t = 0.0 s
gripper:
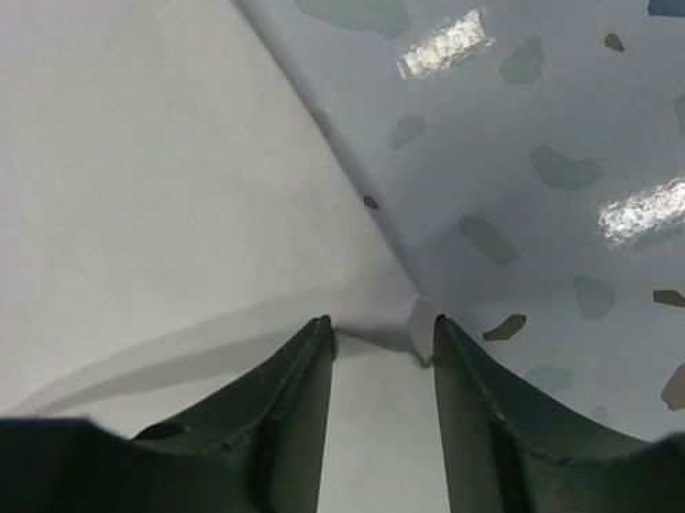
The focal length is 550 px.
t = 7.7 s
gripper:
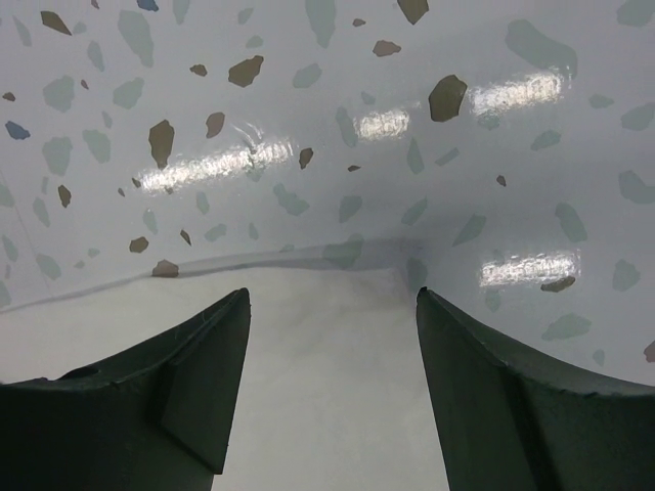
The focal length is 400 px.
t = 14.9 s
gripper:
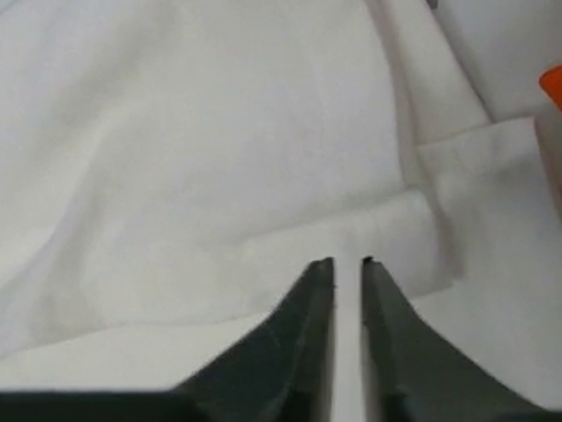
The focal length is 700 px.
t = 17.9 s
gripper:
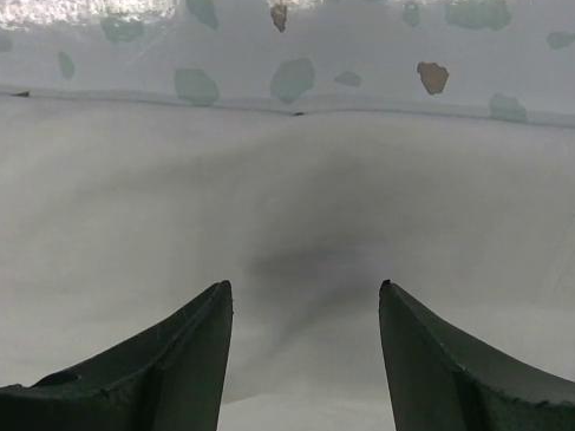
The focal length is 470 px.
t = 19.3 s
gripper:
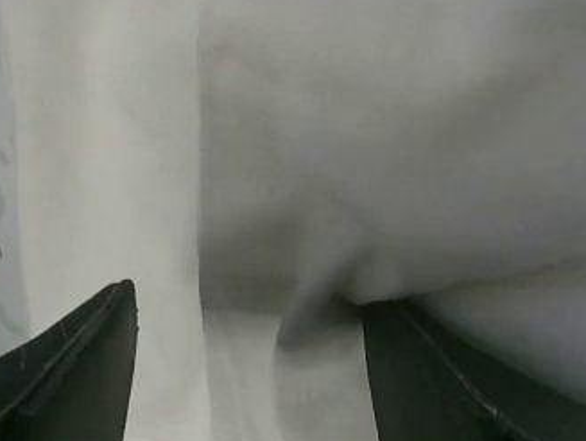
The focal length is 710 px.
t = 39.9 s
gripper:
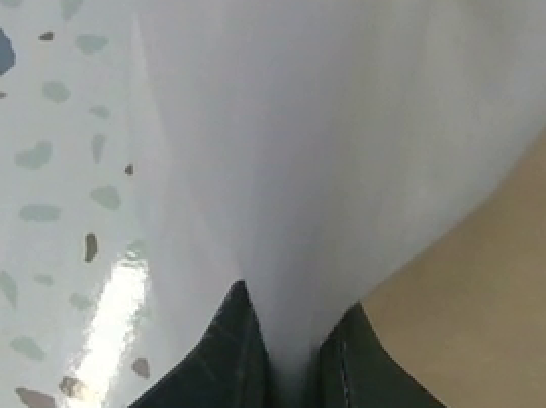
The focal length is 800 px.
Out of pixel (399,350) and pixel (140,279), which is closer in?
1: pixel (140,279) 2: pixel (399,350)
2
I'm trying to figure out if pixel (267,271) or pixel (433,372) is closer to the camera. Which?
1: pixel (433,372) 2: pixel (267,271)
2
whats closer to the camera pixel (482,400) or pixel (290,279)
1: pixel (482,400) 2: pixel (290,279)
2
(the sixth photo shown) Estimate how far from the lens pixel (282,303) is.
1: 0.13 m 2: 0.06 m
1
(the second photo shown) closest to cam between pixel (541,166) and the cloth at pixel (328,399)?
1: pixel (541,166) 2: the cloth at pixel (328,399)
1
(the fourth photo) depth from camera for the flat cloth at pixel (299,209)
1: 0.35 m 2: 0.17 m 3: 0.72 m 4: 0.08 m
2
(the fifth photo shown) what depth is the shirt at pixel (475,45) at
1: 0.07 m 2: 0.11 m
2
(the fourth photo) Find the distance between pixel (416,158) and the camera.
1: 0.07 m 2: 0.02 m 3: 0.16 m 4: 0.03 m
3
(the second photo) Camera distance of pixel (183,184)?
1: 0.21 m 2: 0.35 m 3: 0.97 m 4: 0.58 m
1
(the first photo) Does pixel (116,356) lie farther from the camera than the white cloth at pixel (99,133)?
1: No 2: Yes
2
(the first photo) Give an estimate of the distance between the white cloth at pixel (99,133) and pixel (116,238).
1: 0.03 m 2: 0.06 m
1
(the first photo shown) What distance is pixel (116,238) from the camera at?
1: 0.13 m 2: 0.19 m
2
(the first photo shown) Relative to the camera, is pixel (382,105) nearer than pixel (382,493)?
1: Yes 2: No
1
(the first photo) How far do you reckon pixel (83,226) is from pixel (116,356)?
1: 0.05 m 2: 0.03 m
1
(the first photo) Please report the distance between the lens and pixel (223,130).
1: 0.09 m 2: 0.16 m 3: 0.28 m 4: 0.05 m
2
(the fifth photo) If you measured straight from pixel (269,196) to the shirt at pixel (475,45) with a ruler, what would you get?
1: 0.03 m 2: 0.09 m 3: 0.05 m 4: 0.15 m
3
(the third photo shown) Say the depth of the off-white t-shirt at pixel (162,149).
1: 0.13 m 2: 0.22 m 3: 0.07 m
2
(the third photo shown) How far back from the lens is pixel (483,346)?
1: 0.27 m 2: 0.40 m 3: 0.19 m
3
